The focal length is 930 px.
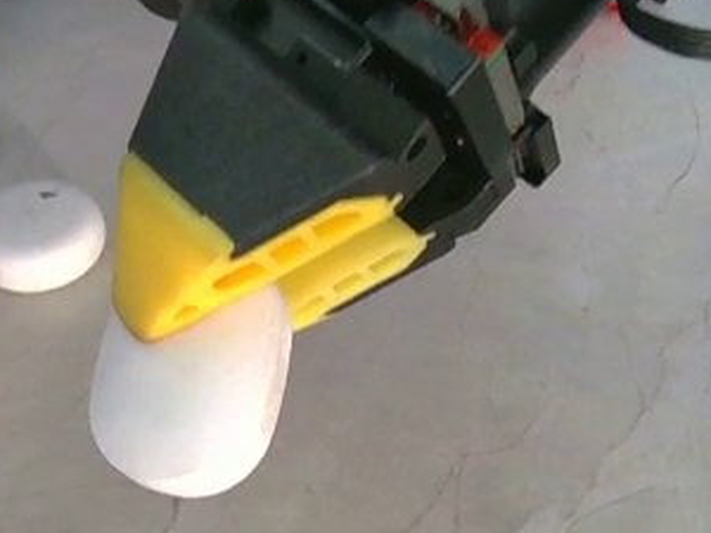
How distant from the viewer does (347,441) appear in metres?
0.290

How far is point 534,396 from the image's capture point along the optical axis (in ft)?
1.001

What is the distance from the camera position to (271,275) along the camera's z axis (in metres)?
0.200

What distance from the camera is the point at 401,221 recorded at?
0.220 metres

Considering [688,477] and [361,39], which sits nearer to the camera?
[361,39]

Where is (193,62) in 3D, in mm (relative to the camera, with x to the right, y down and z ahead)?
(-35, -43, 199)

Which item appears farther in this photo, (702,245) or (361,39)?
(702,245)

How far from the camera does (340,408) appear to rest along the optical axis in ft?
0.981

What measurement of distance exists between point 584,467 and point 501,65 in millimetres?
150

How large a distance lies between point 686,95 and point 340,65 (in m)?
0.284

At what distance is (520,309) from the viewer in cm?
33.2

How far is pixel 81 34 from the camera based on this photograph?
1.489ft

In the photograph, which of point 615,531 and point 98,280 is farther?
point 98,280

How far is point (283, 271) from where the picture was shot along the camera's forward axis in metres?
0.200

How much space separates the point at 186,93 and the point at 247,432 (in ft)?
0.245

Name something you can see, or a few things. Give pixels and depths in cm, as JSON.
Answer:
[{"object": "half-hidden white case", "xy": [193, 413], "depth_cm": 20.0}]

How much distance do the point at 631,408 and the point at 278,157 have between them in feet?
0.554

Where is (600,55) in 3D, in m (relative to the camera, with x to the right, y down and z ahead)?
(0.115, -0.099, 0.452)
